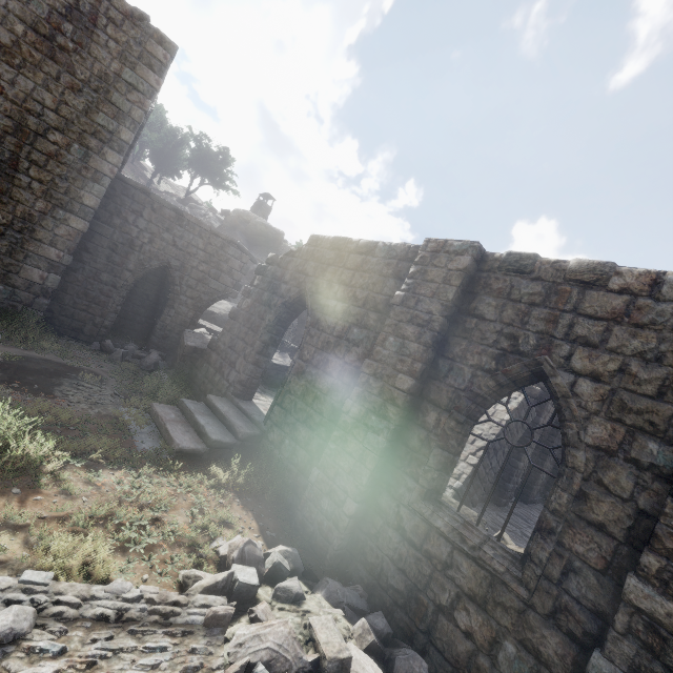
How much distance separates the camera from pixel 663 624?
365 cm

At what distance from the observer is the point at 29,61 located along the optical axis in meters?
9.64

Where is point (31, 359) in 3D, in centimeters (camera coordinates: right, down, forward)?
(-843, 62, 928)

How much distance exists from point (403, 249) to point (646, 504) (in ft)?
20.8

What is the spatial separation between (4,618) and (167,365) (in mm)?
11453

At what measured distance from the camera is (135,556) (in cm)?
482

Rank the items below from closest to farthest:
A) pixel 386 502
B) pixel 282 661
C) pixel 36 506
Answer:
pixel 282 661 < pixel 36 506 < pixel 386 502

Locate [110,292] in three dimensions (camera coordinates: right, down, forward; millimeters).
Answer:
(-8704, -1684, 12984)

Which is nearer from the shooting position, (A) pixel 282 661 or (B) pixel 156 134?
(A) pixel 282 661

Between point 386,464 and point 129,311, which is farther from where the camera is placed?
point 129,311

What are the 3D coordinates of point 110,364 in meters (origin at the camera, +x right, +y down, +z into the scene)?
(-7.87, 0.97, 11.74)

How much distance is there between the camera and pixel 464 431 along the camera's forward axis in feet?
20.5

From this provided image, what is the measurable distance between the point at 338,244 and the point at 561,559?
8.49 m

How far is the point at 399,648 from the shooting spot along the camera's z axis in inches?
187

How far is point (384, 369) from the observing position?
7.11 m

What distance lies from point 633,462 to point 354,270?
6.81 meters

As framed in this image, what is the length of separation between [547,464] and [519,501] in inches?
93.5

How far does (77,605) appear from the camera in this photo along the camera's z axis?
3.13 metres

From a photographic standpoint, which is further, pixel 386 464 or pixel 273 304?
pixel 273 304

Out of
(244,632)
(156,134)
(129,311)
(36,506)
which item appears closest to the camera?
(244,632)

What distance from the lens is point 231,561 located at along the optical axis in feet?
16.4

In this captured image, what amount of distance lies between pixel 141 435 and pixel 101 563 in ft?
13.6

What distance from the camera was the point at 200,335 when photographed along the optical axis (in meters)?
13.9
